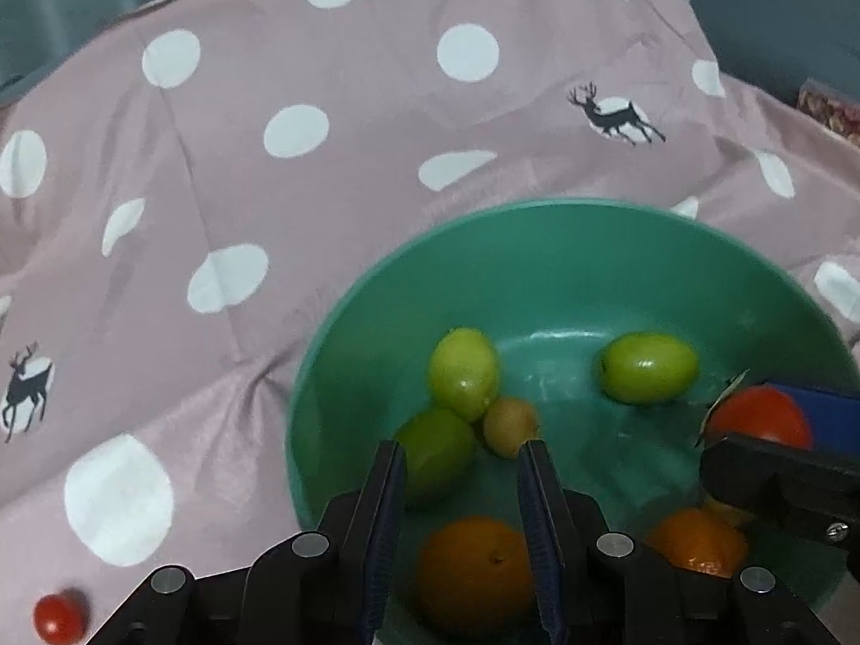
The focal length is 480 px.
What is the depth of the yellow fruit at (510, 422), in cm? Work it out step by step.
True size ≈ 2.6 cm
Edge pixels: (487, 444), (532, 404)
Apparent size = √((532 − 487)² + (444 − 404)²) = 60 px
Depth = focal length × true size / apparent size = 480 × 2.6 / 60 = 20.8 cm
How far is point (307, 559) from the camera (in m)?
0.072
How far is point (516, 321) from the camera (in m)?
0.246
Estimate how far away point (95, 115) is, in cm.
35.9
